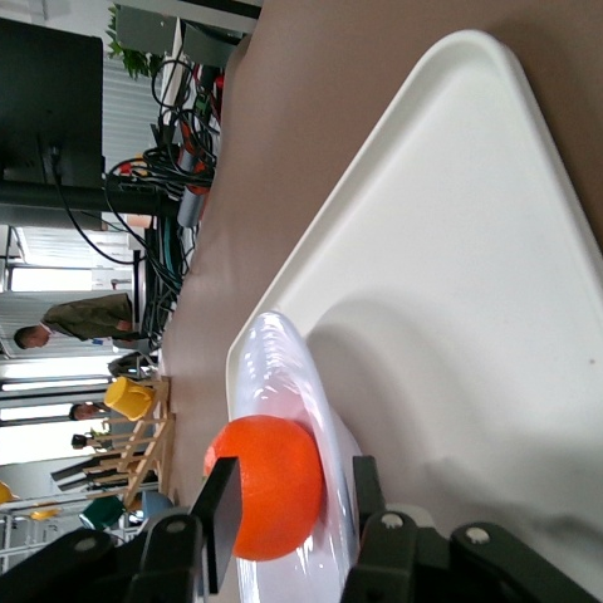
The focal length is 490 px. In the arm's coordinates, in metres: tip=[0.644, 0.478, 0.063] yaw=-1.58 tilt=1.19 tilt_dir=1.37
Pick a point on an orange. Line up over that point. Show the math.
Orange: at (278, 452)
Spot straight below the gripper: (340, 474)
Gap right in the image ≈ -0.041 m
Gap up in the image ≈ 0.000 m
Image right, in the arm's axes = (cos(yaw), sin(yaw)) = (cos(-1.58), sin(-1.58)) = (-0.009, -1.000)
Image up, in the arm's axes = (-sin(yaw), cos(yaw)) = (1.000, -0.009)
Move = gap right × image right + gap up × image up = -0.041 × (-0.009, -1.000) + 0.000 × (1.000, -0.009) = (0.000, 0.041) m
Goal = tip + move = (0.644, 0.478) + (0.000, 0.041) = (0.644, 0.519) m
Distance to move = √(0.000² + 0.041²) = 0.041 m
Lined up already (within 0.02 m)? 0.041 ≥ 0.02, so no
